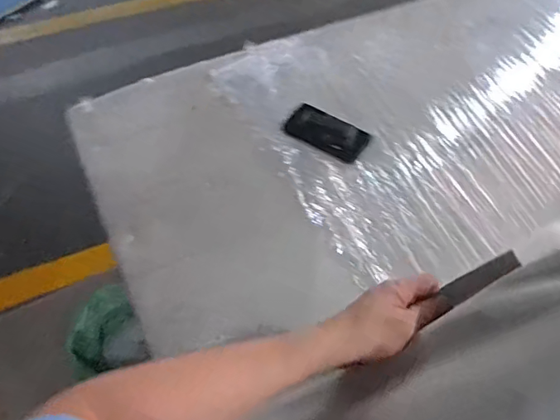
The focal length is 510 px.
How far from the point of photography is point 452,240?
0.852 meters

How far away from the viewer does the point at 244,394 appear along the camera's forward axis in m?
0.430

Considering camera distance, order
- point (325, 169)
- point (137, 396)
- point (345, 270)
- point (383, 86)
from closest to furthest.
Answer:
point (137, 396) < point (345, 270) < point (325, 169) < point (383, 86)

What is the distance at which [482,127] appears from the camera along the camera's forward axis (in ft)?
3.342

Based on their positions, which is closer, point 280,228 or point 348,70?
point 280,228

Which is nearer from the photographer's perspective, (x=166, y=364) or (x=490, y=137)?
(x=166, y=364)

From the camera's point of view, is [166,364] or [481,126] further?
[481,126]

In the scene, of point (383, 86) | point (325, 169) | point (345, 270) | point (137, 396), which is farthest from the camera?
point (383, 86)

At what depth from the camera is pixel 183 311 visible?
769 millimetres

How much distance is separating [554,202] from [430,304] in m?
0.534

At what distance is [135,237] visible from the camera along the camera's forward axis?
0.893m

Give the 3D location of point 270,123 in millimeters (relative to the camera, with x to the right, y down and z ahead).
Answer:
(-16, -168, 1010)

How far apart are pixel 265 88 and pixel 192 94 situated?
0.149 metres

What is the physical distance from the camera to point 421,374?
17.40 inches

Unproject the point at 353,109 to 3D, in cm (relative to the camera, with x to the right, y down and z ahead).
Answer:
(15.0, -20.1, 102.9)

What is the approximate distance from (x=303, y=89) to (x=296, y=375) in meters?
0.729

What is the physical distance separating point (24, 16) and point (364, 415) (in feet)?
8.364

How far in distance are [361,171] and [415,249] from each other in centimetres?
18.4

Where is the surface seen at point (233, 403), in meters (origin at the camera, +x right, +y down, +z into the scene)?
(-0.039, 0.164, 0.426)

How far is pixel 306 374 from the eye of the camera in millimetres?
455

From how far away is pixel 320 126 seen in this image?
1.010 metres

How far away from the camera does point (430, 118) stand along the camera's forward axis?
1.019 metres

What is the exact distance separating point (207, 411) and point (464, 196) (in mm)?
668
